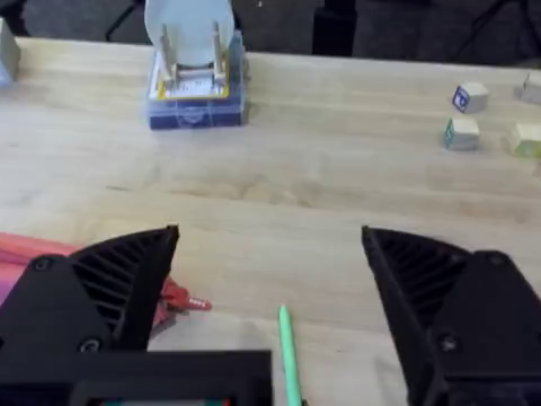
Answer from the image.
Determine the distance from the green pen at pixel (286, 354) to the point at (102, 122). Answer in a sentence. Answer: distance from the green pen at pixel (286, 354) to the point at (102, 122) is roughly 0.405 m
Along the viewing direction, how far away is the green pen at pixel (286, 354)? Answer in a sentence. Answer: Looking through the camera, the green pen at pixel (286, 354) is about 0.362 m away.
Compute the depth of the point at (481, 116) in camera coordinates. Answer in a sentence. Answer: Relative to the camera, the point at (481, 116) sits at a depth of 0.566 m.
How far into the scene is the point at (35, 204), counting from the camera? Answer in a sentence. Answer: Looking through the camera, the point at (35, 204) is about 0.477 m away.
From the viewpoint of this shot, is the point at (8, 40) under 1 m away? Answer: yes
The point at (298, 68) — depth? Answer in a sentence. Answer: The picture puts the point at (298, 68) at a depth of 0.645 m.
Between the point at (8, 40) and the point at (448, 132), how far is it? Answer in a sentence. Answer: The distance from the point at (448, 132) to the point at (8, 40) is 0.680 m.
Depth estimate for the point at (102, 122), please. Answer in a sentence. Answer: The point at (102, 122) lies at roughly 0.568 m from the camera.
